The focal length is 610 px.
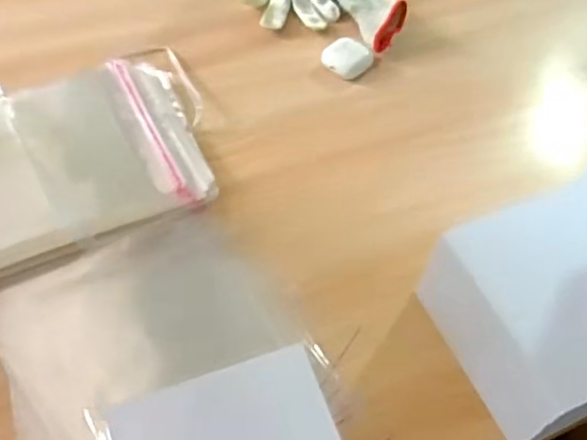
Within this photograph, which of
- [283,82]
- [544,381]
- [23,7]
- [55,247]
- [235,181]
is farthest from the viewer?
[23,7]

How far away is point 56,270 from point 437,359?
32.2cm

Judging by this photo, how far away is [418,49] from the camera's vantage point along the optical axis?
2.314 ft

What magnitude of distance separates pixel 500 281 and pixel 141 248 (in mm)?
296

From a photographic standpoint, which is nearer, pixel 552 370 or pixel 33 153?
pixel 552 370

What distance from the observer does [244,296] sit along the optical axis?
1.701 ft

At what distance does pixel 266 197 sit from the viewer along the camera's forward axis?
56.2cm

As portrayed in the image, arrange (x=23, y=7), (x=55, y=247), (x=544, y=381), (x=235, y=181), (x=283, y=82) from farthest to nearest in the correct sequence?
1. (x=23, y=7)
2. (x=283, y=82)
3. (x=235, y=181)
4. (x=55, y=247)
5. (x=544, y=381)

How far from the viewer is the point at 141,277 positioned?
1.705ft

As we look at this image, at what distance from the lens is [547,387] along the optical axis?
1.311ft

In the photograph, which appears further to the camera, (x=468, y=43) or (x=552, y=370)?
(x=468, y=43)

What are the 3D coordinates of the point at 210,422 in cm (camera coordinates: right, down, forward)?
(-5.9, 14.4, 43.2)

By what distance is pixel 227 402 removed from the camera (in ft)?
1.452

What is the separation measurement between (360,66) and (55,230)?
1.209 ft

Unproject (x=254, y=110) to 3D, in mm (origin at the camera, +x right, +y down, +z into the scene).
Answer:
(-42, -116, 646)

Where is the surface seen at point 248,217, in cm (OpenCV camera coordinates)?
(-4.0, -0.2, 55.2)

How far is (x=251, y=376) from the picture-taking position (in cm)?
45.5

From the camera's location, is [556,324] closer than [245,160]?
Yes

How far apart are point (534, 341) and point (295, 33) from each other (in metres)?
0.463

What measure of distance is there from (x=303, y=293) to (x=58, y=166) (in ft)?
0.800

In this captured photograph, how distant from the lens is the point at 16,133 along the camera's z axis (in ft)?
1.829

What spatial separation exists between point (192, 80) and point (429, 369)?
1.282 feet

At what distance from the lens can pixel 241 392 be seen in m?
0.446
